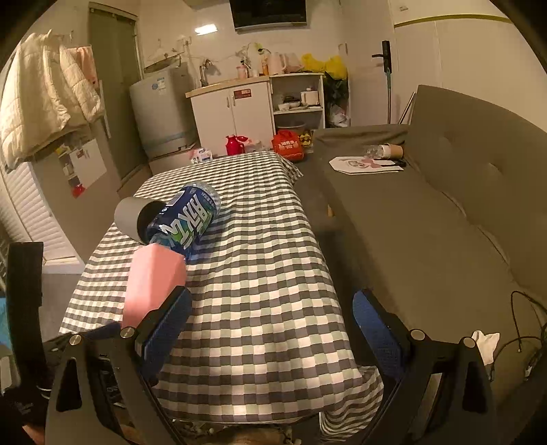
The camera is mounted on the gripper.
Seen from the camera, the bottle seen at (186,221) lies further off than the pink block seen at (152,281) by about 2.7 inches.
Seen from the camera, the fridge seen at (161,110) lies further off than the grey sofa seen at (427,219) by about 34.7 inches.
Seen from the camera, pixel (317,219) lies further off than pixel (239,212) by about 30.8 inches.
Seen from the camera, pixel (306,149) lies further off than pixel (336,366) by about 70.9 inches.
